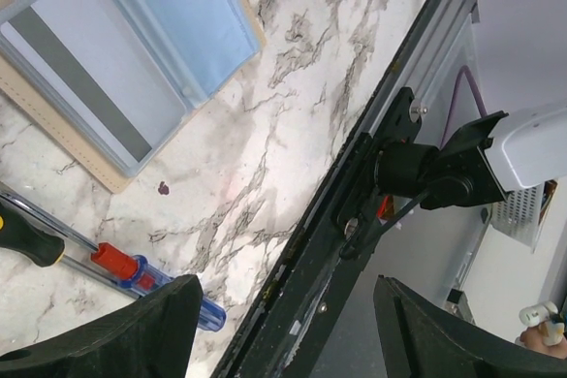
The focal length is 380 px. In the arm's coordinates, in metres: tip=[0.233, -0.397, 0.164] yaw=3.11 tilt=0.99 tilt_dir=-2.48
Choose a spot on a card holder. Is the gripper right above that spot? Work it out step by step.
Card holder: pixel (59, 124)
Going straight down, the gripper lands at: (117, 221)
Error right in the image ≈ -0.026 m
Error up in the image ≈ 0.060 m
Image right, in the arm's axes = (cos(yaw), sin(yaw)) = (cos(3.11), sin(3.11)) = (-1.000, 0.032)
Image up, in the arm's axes = (-sin(yaw), cos(yaw)) = (-0.032, -1.000)
Move = error right × image right + error up × image up = -0.026 × (-1.000, 0.032) + 0.060 × (-0.032, -1.000) = (0.024, -0.061) m
Target = tip + move = (0.233, -0.397) + (0.024, -0.061) = (0.257, -0.458) m
Length of the move = √(0.024² + (-0.061)²) = 0.066 m
Lined up (within 0.02 m)? 0.066 ≥ 0.02, so no
